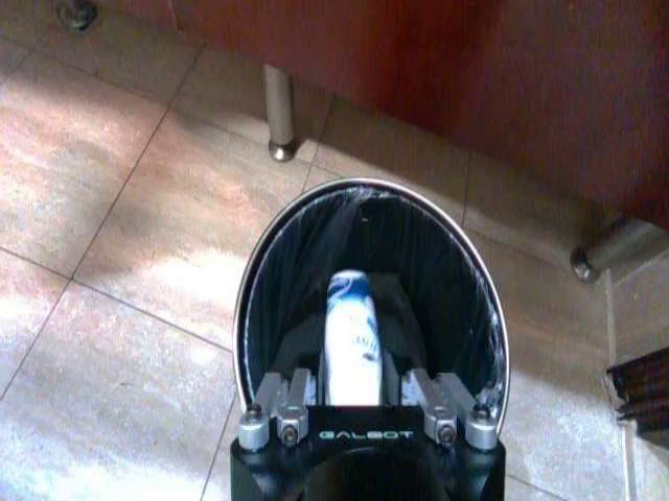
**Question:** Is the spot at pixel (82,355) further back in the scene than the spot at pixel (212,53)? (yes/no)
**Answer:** no

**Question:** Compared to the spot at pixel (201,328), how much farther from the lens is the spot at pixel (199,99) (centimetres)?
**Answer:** about 16.7 cm

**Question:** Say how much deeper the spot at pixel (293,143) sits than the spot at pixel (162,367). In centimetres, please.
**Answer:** about 15.7 cm

